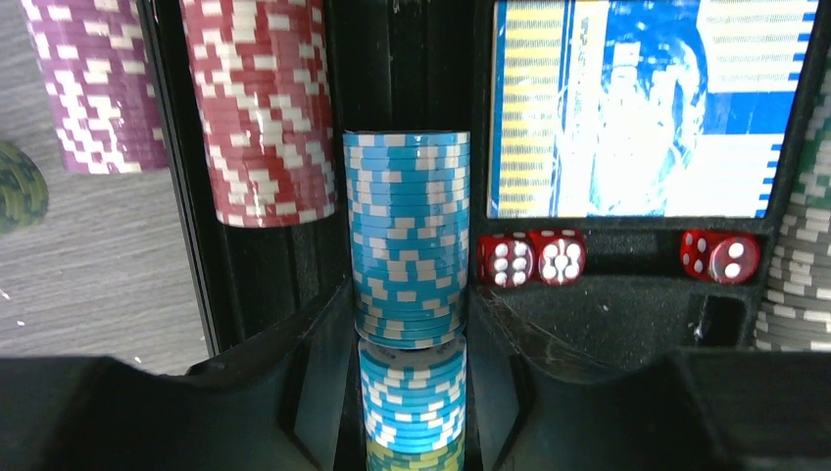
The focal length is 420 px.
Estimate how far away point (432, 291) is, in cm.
12.8
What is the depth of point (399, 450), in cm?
15.0
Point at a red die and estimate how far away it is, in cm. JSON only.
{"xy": [719, 254], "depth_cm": 14.3}
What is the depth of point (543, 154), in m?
0.134
